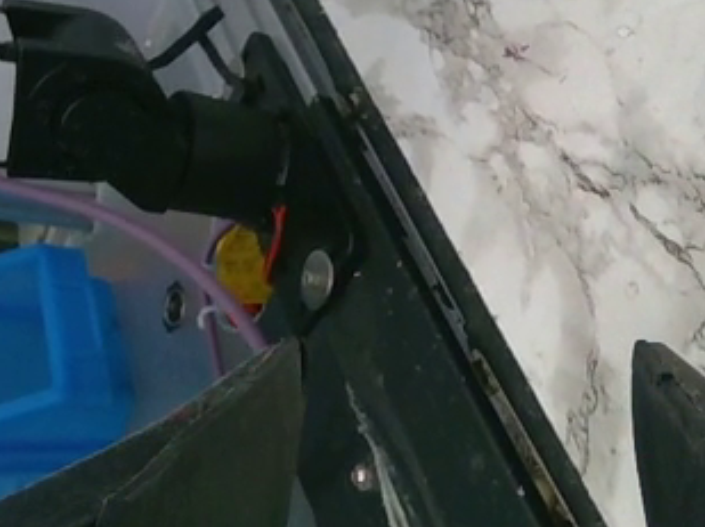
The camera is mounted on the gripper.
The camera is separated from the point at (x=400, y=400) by 39.1 centimetres.
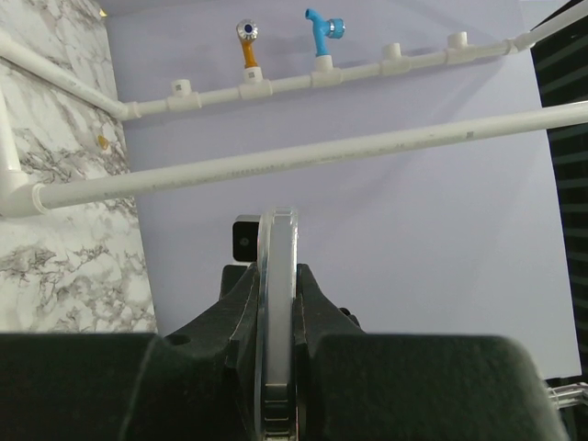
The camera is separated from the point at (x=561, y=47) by 217.3 centimetres.
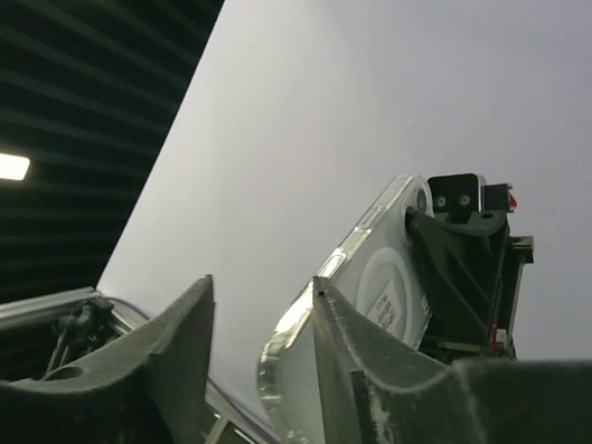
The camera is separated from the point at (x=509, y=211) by 32.5 centimetres.
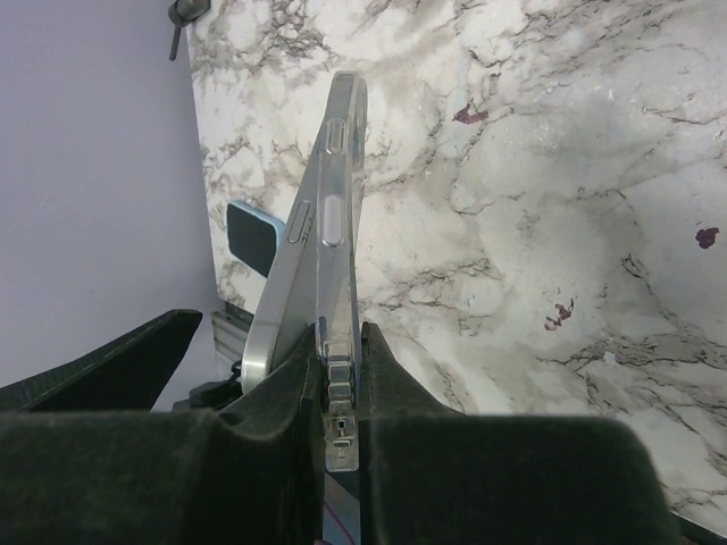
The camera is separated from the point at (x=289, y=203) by 48.1 centimetres.
